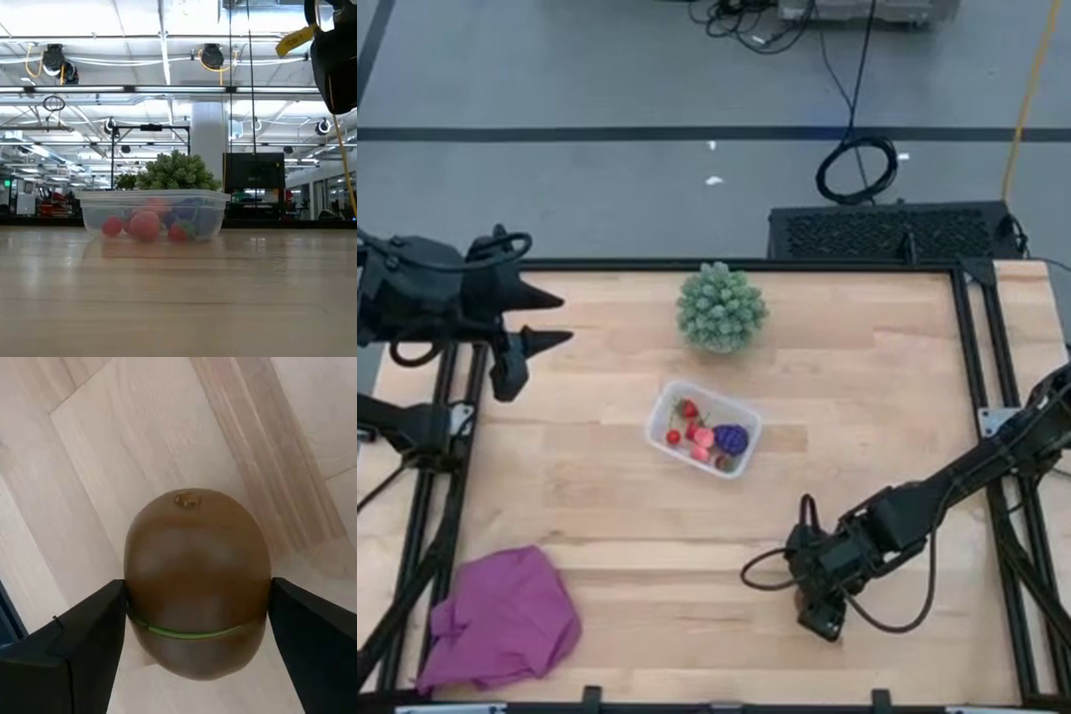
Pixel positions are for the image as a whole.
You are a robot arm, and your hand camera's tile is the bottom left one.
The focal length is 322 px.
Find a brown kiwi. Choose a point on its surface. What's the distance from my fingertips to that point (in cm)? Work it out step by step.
Where the fingertips would meet: at (197, 592), depth ≈ 10.9 cm
Brown kiwi: at (196, 585), depth ≈ 9.5 cm
Ahead = object depth − fingertip depth = 9.5 − 10.9 = -1.4 cm
Right of the fingertips ≈ -0.1 cm
Down from the fingertips ≈ -0.4 cm
Straight-line distance = √(ahead² + right² + down²) = √((-1.4)² + (-0.1)² + (-0.4)²) = 1.5 cm
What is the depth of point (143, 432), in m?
0.128
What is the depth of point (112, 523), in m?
0.146
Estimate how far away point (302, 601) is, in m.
0.084
